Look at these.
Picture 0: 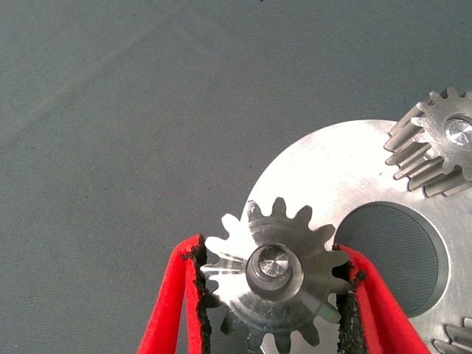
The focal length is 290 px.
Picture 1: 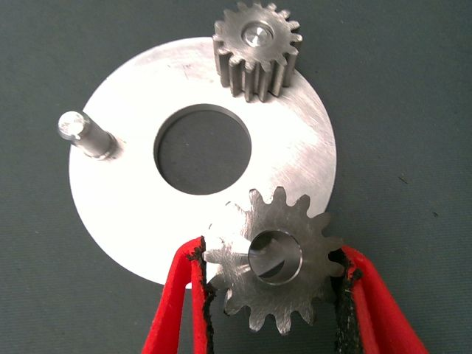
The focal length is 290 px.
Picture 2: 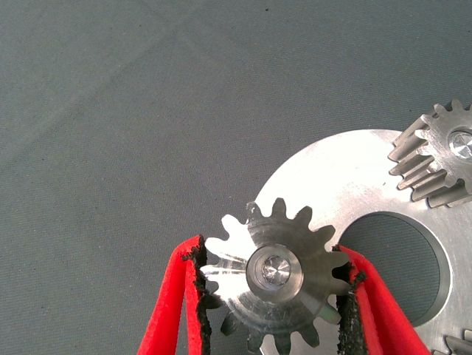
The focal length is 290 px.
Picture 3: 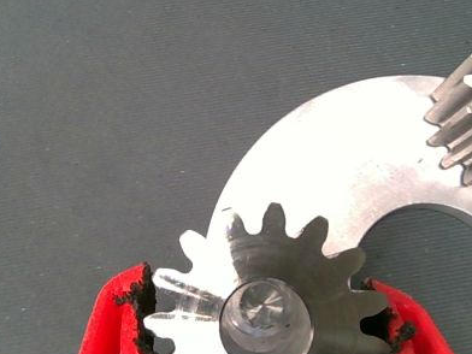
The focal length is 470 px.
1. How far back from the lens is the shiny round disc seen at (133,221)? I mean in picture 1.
13.4 cm
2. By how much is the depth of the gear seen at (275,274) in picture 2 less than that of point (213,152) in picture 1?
7.6 cm
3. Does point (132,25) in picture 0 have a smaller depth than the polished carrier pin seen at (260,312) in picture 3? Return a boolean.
False
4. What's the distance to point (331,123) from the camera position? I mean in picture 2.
15.2 cm
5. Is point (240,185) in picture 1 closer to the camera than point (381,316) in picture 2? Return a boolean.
False
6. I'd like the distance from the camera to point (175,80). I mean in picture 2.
16.4 cm
